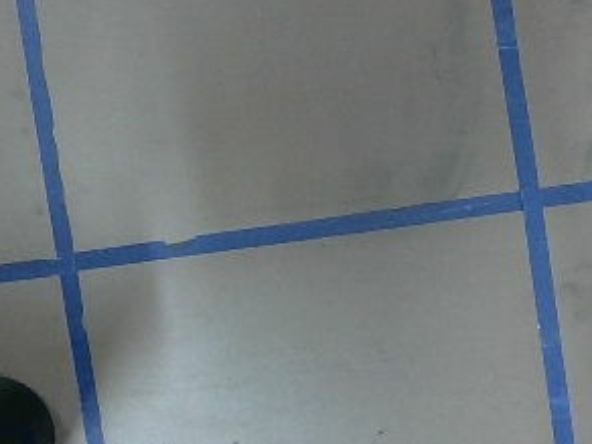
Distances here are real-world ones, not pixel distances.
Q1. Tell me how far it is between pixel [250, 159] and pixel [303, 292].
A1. approx. 7.4 centimeters

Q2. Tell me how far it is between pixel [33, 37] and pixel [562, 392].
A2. approx. 32.8 centimeters

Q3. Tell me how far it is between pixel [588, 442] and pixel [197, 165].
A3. approx. 24.4 centimeters

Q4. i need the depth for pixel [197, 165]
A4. approx. 49.1 centimeters

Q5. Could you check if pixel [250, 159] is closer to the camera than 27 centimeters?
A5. no

